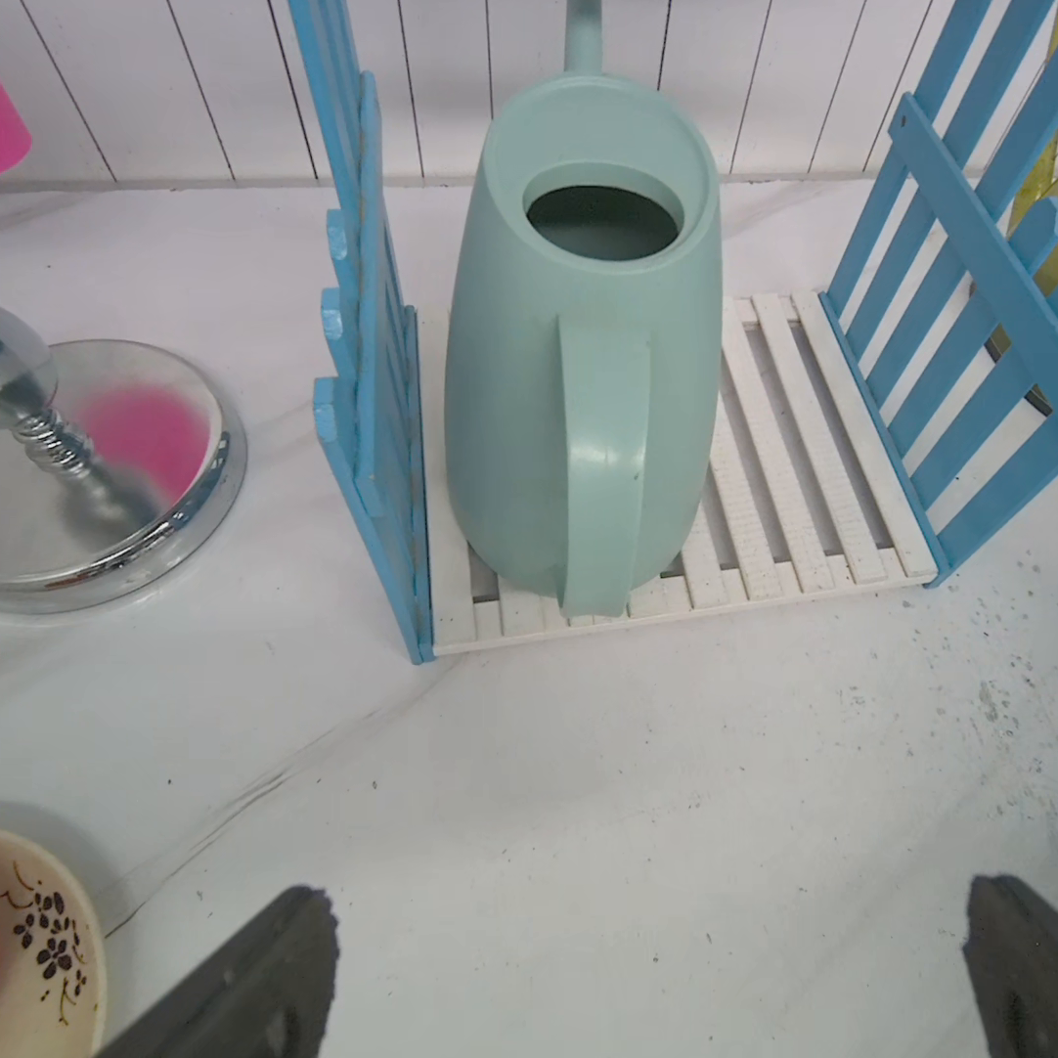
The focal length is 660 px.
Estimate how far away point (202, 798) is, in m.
0.277
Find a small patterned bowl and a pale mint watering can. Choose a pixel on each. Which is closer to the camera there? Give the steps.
Small patterned bowl: pixel (44, 1014), depth ≈ 23.4 cm
Pale mint watering can: pixel (586, 293), depth ≈ 20.2 cm
Comparison: 20.2 < 23.4
Closer: pale mint watering can
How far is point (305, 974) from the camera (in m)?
0.091
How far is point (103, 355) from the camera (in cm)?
35.6
